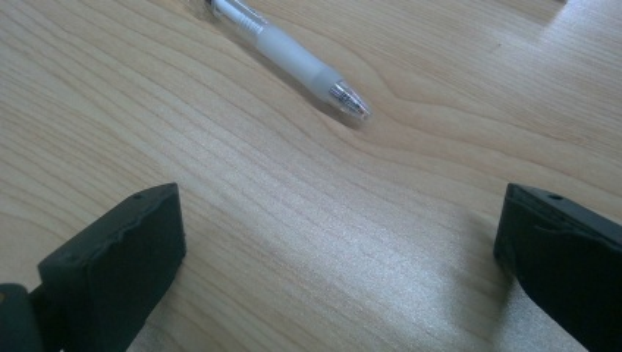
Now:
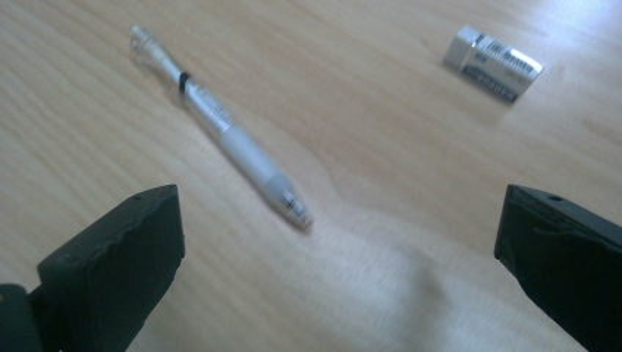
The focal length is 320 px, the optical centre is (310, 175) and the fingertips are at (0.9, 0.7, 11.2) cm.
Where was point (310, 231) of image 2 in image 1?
[366, 126]
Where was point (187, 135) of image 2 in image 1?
[217, 46]
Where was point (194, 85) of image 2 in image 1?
out of view
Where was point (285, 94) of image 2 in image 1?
[318, 2]
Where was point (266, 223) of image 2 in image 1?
[316, 123]
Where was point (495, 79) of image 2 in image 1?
out of view
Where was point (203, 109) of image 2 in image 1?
[233, 13]
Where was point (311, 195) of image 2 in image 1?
[363, 93]
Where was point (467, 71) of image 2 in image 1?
out of view
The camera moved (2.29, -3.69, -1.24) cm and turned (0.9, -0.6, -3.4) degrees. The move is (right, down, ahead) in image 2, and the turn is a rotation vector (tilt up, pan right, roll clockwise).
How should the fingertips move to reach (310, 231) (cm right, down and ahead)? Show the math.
In image 1: (366, 126)
Lens distortion: small
With the camera's turn undone = (366, 126) rotated by (-0.9, 0.6, 3.4) degrees = (372, 135)
Shift in y = 135 − 231 = -96 px
Pixels from centre = 135 − 175 = -40 px
Depth = (focal length × move down − pixels from centre × move ahead) / shift = (320 × (-3.69) − (-40) × (-1.24)) / (-96) = (-1180.8 − 49.6) / (-96) = -1230.4 / (-96) = 12.8 cm
Right of the camera = (x − centre x) × depth / focal length = (310 − 310) × 12.8 / 320 = 0.0 cm
Down from the camera = (y − centre y) × depth / focal length = (231 − 175) × 12.8 / 320 = 2.2 cm
Offset = (right, down, depth) − fingertips = (0.0, 2.2, 12.8) − (0.9, 0.7, 11.2) = (-0.9, 1.5, 1.6) cm
Between the fingers? no
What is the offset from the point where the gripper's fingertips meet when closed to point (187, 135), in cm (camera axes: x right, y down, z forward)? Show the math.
In image 1: (217, 46)
Lens distortion: small
With the camera's turn undone = (217, 46) rotated by (-0.9, 0.6, 3.4) degrees = (229, 47)
Shift in y = 47 − 135 = -88 px
Pixels from centre = 47 − 175 = -128 px
Depth = (focal length × move down − pixels from centre × move ahead) / shift = (320 × (-3.69) − (-128) × (-1.24)) / (-88) = (-1180.8 − 158.72) / (-88) = -1339.52 / (-88) = 15.2 cm
Right of the camera = (x − centre x) × depth / focal length = (187 − 310) × 15.2 / 320 = -5.8 cm
Down from the camera = (y − centre y) × depth / focal length = (135 − 175) × 15.2 / 320 = -1.9 cm
Offset = (right, down, depth) − fingertips = (-5.8, -1.9, 15.2) − (0.9, 0.7, 11.2) = (-6.7, -2.6, 4.0) cm
Between the fingers? no
